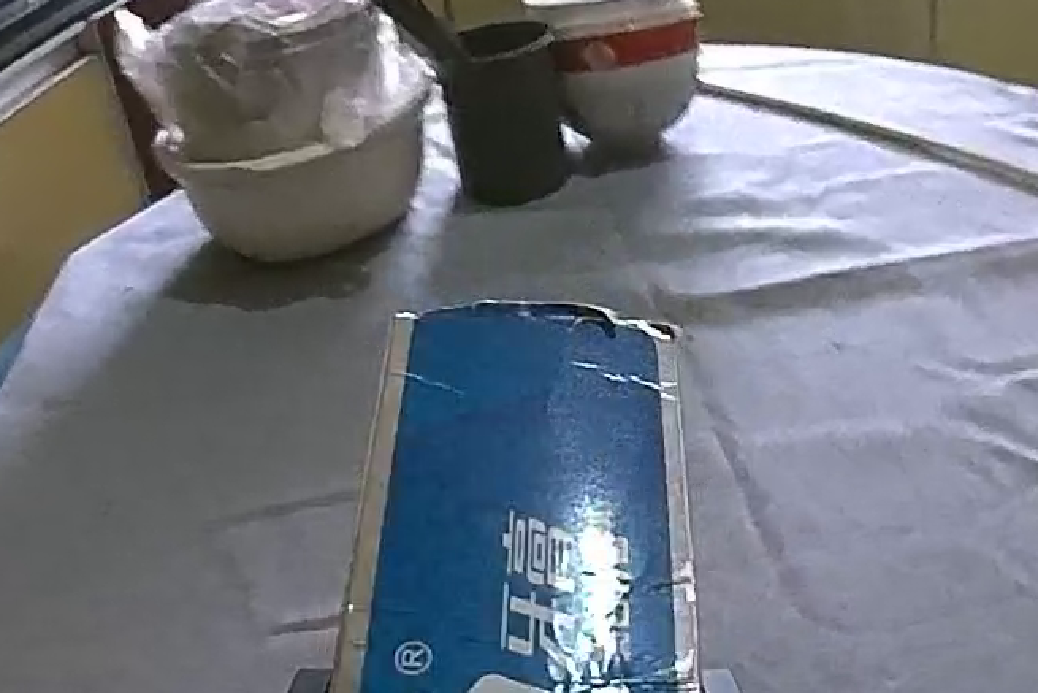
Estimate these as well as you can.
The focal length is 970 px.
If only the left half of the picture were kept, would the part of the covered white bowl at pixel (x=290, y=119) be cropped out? no
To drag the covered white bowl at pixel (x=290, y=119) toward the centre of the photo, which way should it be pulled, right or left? right
